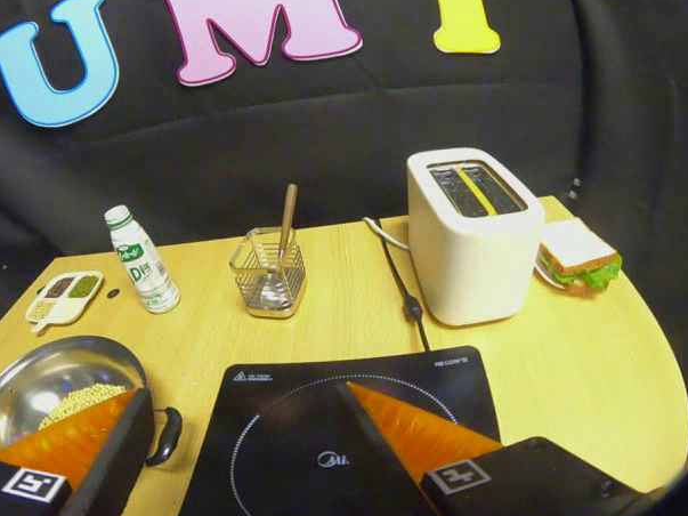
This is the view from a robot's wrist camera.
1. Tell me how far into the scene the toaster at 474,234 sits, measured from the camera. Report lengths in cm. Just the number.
35.4
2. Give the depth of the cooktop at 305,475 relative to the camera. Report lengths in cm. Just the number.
25.9
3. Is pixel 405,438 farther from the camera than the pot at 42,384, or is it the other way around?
pot at 42,384
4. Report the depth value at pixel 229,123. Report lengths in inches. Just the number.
25.8
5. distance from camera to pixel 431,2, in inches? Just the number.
21.3
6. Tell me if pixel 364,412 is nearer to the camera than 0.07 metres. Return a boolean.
False
